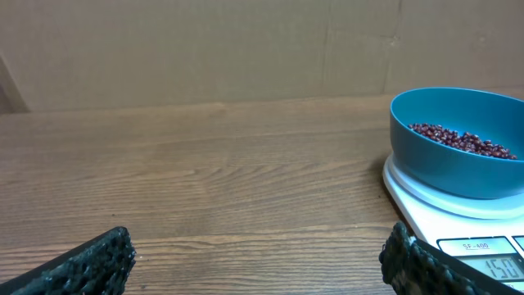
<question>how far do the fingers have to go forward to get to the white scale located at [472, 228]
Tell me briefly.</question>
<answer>About 13.1 centimeters along the axis.</answer>
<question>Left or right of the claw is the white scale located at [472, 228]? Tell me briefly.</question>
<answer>right</answer>
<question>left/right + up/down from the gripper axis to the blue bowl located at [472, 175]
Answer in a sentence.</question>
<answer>It's 19.2 centimeters right and 5.6 centimeters down in the gripper's frame.</answer>
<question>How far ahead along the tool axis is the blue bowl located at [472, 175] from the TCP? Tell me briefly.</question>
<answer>13.5 centimeters more.</answer>
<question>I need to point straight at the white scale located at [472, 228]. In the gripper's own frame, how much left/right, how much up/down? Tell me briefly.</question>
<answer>The gripper should go 20.9 centimeters right and 11.5 centimeters down.</answer>
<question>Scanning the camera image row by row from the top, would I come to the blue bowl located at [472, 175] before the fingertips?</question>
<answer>Yes.</answer>
